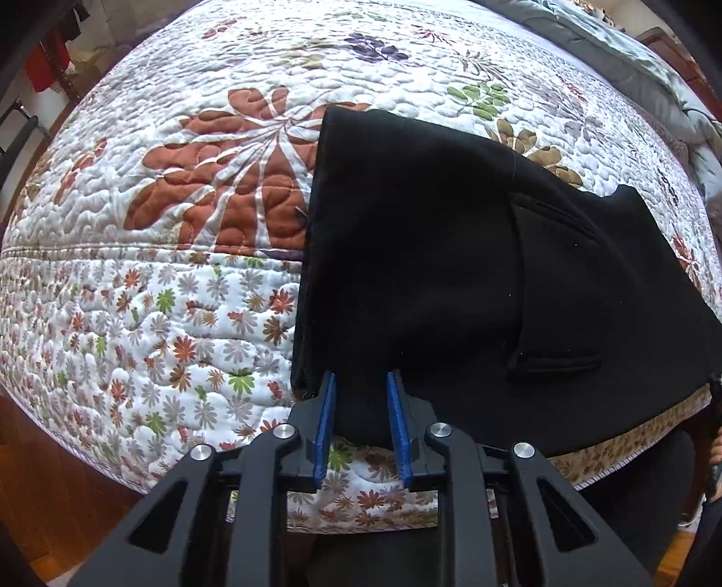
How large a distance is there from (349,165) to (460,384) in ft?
0.362

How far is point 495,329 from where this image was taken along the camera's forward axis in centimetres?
11.8

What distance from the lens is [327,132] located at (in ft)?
0.349

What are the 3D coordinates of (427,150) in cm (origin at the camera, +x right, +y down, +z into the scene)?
(3.1, -7.2, 11.0)

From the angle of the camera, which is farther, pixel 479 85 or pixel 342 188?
pixel 479 85

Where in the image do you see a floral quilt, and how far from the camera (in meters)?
(181,280), 0.132 meters

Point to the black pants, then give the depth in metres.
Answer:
(429, 271), 0.119 metres

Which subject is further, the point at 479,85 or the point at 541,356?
the point at 479,85

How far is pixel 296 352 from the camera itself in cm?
12.7

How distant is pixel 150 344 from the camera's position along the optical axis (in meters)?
0.121

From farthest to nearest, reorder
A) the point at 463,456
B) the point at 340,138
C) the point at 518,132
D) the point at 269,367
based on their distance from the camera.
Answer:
the point at 518,132 → the point at 269,367 → the point at 340,138 → the point at 463,456

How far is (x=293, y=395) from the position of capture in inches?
5.02

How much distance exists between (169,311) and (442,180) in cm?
15.6

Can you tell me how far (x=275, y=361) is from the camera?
13.1cm

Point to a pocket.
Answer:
(555, 294)

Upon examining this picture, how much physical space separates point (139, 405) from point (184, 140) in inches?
7.15

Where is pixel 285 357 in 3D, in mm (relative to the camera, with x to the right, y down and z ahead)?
(-37, 25, 133)

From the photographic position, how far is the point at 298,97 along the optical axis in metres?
0.162

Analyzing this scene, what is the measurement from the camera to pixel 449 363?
120 millimetres

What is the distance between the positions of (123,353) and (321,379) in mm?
122
